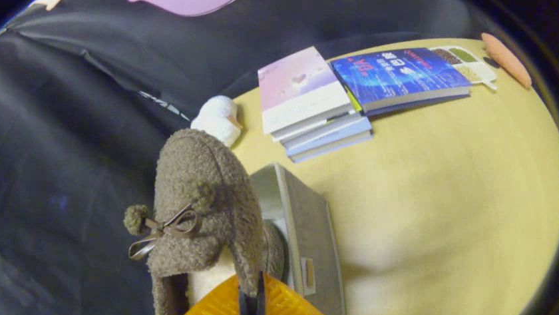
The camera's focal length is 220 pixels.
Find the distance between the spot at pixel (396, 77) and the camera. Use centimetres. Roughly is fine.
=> Somewhere near 34 cm.
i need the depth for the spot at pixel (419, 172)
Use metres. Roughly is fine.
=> It's 0.30 m away.
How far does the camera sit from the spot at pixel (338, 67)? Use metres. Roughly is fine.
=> Close to 0.41 m.
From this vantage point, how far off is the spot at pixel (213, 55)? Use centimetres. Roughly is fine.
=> 63 cm from the camera.
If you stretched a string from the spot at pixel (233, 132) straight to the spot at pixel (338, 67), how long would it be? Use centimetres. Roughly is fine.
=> It comes to 28 cm.
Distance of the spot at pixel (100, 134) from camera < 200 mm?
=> No.
